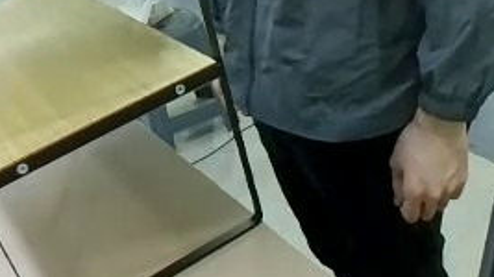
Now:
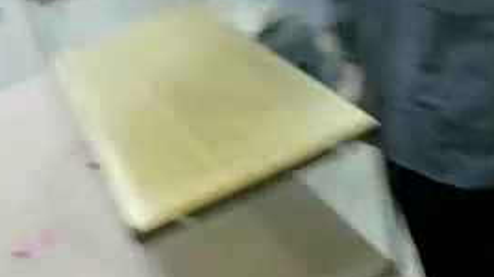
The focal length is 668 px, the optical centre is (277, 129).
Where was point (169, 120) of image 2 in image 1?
[16, 80]
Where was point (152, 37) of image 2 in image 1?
[11, 10]
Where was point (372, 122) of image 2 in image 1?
[215, 63]
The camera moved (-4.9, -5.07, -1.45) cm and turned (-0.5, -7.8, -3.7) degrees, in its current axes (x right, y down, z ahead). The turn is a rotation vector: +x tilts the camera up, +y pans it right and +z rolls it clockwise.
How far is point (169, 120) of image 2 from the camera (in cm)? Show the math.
Match in image 1: (16, 80)
Lens distortion: too large to triangulate
Estimated depth: about 58.0 cm
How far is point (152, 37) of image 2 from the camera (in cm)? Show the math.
Match in image 1: (11, 10)
Lens distortion: too large to triangulate
Estimated depth: about 75.2 cm
